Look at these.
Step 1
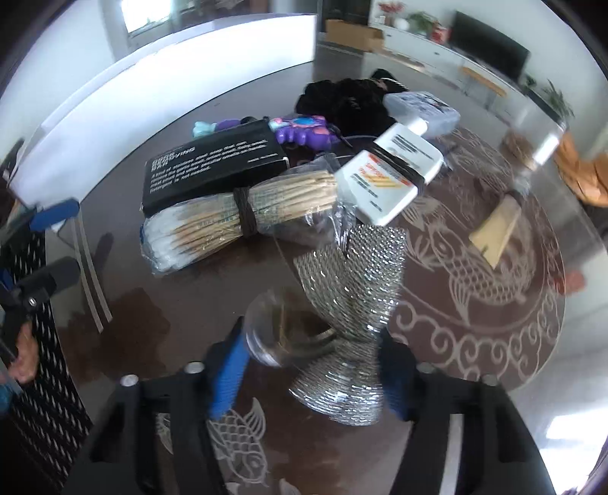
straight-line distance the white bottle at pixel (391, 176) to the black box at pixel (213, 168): 12cm
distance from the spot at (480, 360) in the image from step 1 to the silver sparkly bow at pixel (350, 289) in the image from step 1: 12cm
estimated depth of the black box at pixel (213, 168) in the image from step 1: 13cm
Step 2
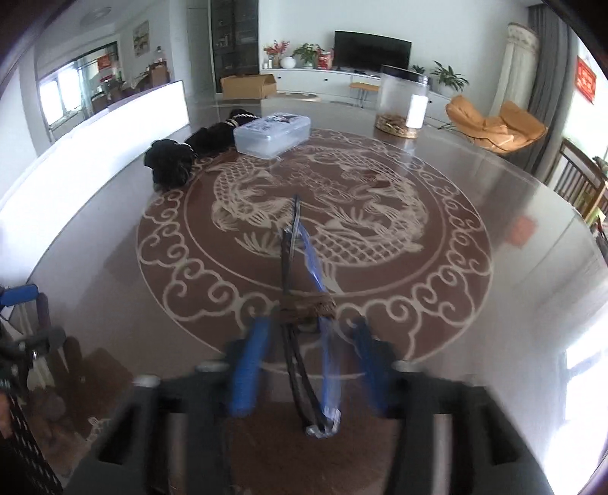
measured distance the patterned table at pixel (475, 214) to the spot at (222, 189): 27cm
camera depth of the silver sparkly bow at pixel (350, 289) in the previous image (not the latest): 10cm
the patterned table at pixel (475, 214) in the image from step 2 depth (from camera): 21cm
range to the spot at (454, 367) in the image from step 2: 11cm
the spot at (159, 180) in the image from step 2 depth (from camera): 21cm
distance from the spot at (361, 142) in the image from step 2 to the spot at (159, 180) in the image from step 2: 26cm
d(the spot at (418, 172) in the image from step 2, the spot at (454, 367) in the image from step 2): 22cm
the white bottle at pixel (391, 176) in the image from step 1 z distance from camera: 15cm
